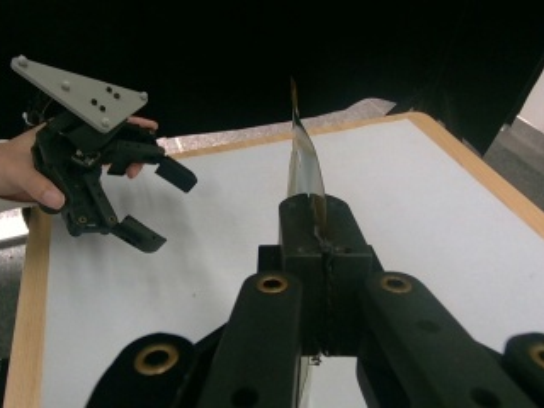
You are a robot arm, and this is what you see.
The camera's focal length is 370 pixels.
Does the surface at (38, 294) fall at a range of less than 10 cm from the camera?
no
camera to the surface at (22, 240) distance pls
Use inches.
46.4 in
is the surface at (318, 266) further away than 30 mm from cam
yes
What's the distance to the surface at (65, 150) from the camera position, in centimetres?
29.7 cm
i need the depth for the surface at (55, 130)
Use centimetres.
28.3 cm
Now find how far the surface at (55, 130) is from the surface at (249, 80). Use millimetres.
870 mm
